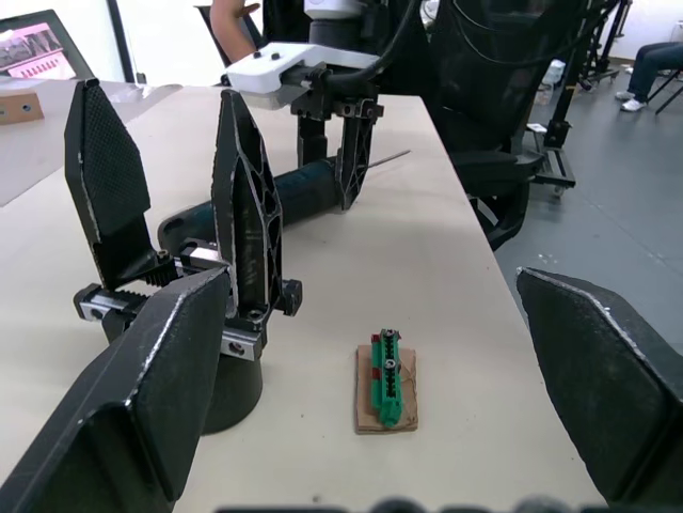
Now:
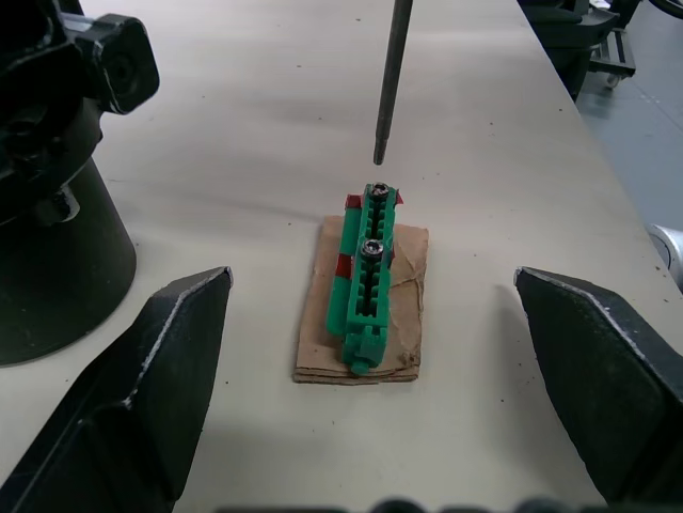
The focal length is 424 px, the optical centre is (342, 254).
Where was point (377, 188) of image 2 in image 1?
[388, 332]
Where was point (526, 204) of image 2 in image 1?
[469, 330]
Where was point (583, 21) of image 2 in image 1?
[518, 161]
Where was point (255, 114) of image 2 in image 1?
[304, 280]
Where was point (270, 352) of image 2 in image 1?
[342, 420]
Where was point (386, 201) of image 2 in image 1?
[393, 338]
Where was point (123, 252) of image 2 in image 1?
[261, 372]
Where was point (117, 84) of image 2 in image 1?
[294, 307]
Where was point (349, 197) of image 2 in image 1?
[373, 335]
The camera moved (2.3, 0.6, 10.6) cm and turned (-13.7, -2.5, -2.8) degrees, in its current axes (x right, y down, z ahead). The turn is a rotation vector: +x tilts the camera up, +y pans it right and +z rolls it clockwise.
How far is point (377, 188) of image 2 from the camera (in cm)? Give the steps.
Same point in image 1: (388, 332)
Lens distortion: small
Without the rotation = (388, 332) rotated by (13.7, 2.5, 2.8) degrees = (405, 232)
Shift in y = 232 - 188 = 44 px
Pixels from centre = 232 - 254 = -22 px
Depth = (focal length * move down - pixels from centre * move ahead) / shift = (424 * 0.6 - (-22) * 10.6) / 44 = (254.4 - (-233.2)) / 44 = 487.6 / 44 = 11.1 cm
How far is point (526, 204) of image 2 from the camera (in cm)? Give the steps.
Same point in image 1: (469, 330)
Lens distortion: small
Without the rotation = (469, 330) rotated by (13.7, 2.5, 2.8) degrees = (486, 235)
Shift in x = 486 - 526 = -40 px
Pixels from centre = 486 - 342 = 144 px
Depth = (focal length * move right - pixels from centre * move ahead) / shift = (424 * 2.3 - 144 * 10.6) / (-40) = (975.2 - 1526.4) / (-40) = -551.2 / (-40) = 13.8 cm
